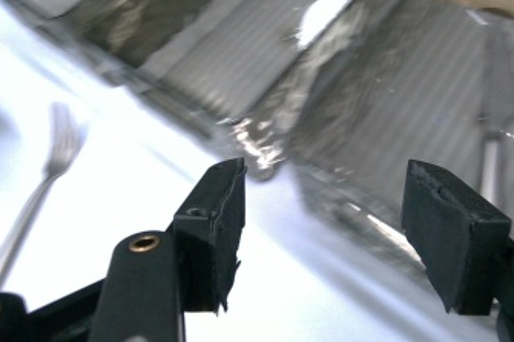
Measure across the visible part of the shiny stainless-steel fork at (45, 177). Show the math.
True span ≈ 14.6 cm
Endpoints: (3, 285), (71, 112)
Span in pixels = √((71 − 3)² + (285 − 112)²) = 186 px
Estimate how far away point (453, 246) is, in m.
0.07
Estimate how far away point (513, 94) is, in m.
0.25
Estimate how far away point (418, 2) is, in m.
0.30
